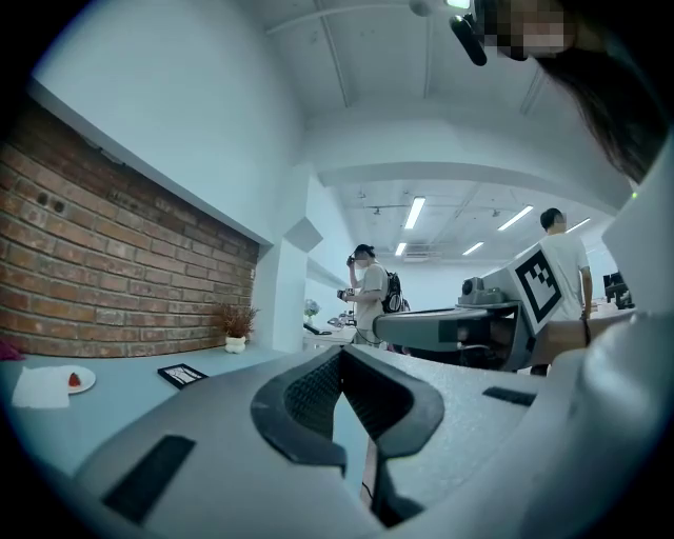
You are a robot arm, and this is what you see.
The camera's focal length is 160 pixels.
camera to point (214,193) distance pls

57.8 cm

camera to point (201,240) distance pls

64.8 cm

camera to point (241,204) distance pls

75.4 cm

camera to point (239,360) distance pls

59.4 cm

camera to point (335,305) distance pls

309.6 cm

